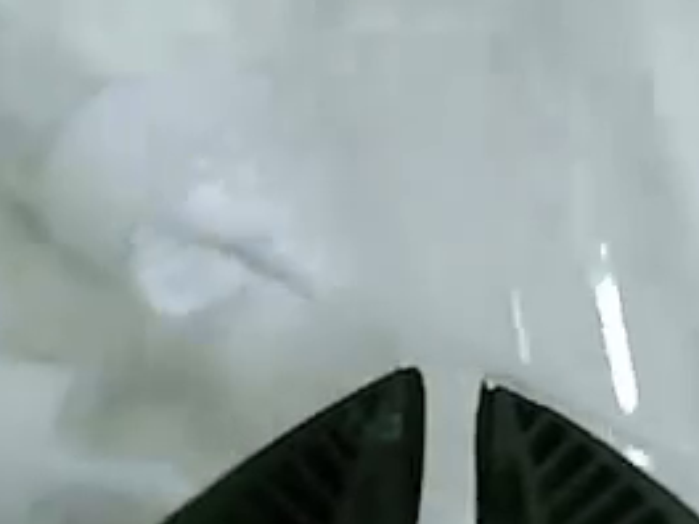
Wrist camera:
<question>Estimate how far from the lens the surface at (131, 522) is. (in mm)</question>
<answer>Close to 159 millimeters.</answer>
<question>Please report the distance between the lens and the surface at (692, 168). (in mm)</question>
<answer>Approximately 170 millimeters.</answer>
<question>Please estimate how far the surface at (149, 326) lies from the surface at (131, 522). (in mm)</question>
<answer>~27 millimeters</answer>
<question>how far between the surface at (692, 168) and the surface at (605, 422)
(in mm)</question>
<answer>They're about 40 millimeters apart.</answer>
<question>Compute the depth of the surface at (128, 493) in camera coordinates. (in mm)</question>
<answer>The surface at (128, 493) sits about 160 millimeters away.</answer>
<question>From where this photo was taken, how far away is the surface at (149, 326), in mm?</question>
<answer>168 millimeters from the camera.</answer>
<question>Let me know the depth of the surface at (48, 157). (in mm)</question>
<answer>The depth is 173 millimeters.</answer>
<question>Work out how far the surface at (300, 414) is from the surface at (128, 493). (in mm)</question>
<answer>Roughly 24 millimeters in a straight line.</answer>
